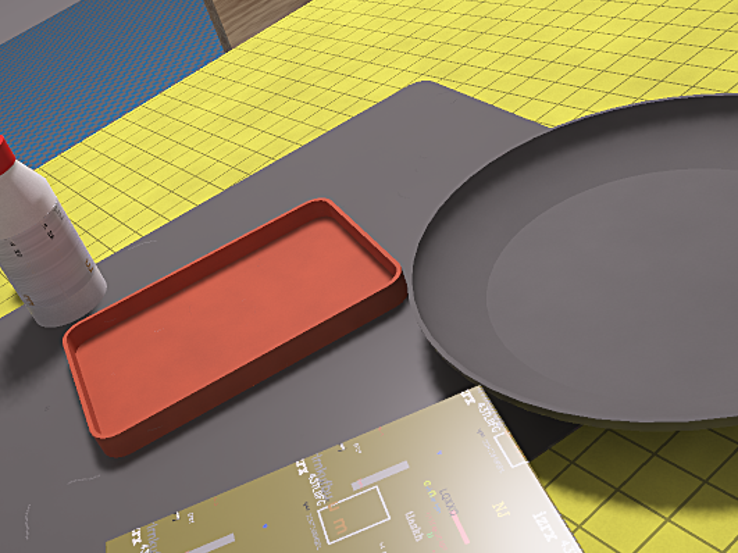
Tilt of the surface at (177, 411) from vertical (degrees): 1
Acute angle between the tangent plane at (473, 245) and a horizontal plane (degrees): 26
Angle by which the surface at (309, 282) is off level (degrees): 0
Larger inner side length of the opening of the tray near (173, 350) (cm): 15.9
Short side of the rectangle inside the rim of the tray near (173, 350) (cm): 10.0
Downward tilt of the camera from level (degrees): 35
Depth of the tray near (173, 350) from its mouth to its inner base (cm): 1.1
